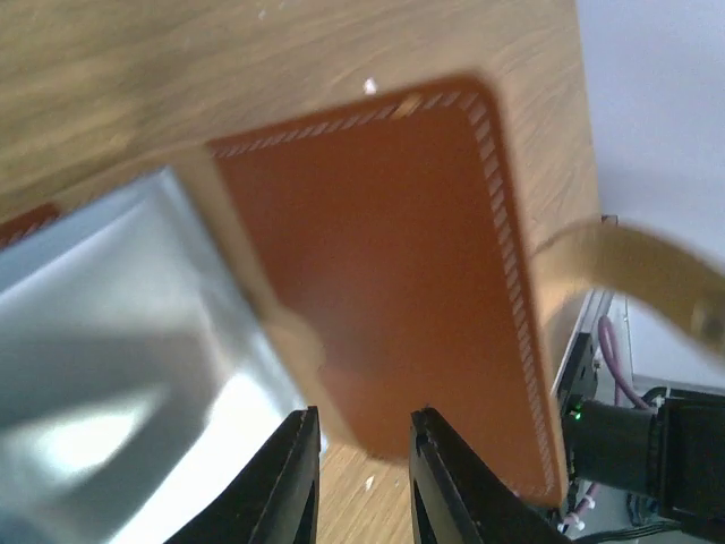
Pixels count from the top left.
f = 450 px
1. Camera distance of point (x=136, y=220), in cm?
10
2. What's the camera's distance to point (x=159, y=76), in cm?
11
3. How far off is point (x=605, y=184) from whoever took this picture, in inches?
20
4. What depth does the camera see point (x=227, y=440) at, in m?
0.12
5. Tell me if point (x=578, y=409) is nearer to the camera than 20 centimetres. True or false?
False
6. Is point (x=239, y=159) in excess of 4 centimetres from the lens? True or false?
True
